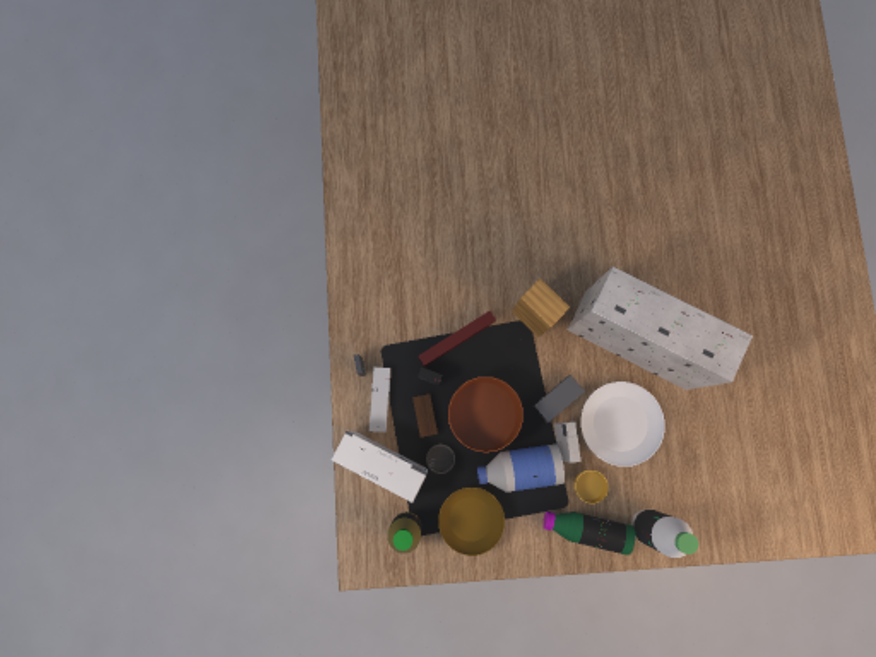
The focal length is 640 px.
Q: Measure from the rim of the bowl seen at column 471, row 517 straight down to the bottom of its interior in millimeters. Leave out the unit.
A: 27
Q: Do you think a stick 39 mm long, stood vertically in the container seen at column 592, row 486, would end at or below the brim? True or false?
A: False
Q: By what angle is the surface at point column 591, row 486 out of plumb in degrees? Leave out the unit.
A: 88
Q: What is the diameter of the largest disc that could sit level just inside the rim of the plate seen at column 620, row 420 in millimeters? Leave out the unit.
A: 143
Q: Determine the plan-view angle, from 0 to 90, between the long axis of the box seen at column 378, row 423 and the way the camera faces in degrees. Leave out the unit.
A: 1
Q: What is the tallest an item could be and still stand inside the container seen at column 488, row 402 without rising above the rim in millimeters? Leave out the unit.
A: 67
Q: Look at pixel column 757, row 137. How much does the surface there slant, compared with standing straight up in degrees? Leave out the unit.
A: 90
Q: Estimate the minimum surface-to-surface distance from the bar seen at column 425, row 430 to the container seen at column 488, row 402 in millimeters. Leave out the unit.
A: 23
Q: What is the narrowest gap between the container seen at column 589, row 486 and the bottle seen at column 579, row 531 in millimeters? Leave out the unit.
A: 19
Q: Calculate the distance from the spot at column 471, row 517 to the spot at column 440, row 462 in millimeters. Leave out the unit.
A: 106
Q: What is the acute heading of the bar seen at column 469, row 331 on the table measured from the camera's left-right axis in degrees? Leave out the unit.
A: 33
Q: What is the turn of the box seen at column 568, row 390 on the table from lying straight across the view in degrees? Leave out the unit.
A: 40
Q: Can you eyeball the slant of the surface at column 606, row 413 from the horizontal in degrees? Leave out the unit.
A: 1
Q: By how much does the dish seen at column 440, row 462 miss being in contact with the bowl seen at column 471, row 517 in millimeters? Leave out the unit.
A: 37
